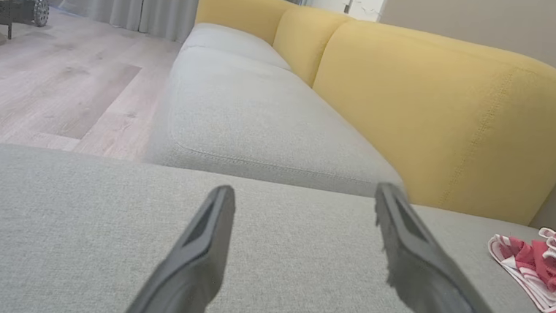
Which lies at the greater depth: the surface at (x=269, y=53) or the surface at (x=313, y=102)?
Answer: surface at (x=269, y=53)
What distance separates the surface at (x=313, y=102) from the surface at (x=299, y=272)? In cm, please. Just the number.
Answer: 76.7
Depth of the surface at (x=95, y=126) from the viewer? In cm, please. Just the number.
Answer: 128.2
